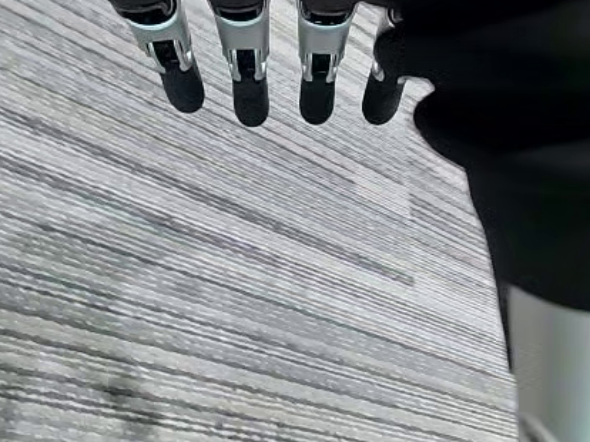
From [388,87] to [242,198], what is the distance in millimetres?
198

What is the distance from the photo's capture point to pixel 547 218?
0.210ft

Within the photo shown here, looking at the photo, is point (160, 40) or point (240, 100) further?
point (240, 100)

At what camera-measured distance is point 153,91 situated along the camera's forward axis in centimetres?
34.6

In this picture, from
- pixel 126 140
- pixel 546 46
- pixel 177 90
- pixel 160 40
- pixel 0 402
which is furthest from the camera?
pixel 126 140

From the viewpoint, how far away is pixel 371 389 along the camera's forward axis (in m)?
0.341

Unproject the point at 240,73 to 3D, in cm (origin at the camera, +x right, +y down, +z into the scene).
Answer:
(-2.0, -5.5, 16.4)

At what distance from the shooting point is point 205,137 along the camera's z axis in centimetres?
35.6

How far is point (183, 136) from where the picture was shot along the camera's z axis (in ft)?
1.126

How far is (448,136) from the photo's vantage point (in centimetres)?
6.7

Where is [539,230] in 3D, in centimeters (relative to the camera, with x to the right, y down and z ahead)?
(3.5, 0.1, 6.6)

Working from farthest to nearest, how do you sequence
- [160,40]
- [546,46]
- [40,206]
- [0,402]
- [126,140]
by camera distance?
[126,140] > [40,206] > [0,402] > [160,40] > [546,46]

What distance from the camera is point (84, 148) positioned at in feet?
0.963

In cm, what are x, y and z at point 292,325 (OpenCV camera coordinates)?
(-0.2, 7.5, 32.4)

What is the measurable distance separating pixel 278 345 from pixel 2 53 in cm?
27.1

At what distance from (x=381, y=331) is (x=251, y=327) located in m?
0.123

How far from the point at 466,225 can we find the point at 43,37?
45.2cm

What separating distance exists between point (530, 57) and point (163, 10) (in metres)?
0.102

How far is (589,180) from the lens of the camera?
5.7 cm

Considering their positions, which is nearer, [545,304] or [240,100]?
[545,304]

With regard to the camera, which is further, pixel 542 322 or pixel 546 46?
pixel 542 322

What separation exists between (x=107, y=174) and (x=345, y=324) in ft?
0.684

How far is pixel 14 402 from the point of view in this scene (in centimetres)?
21.6
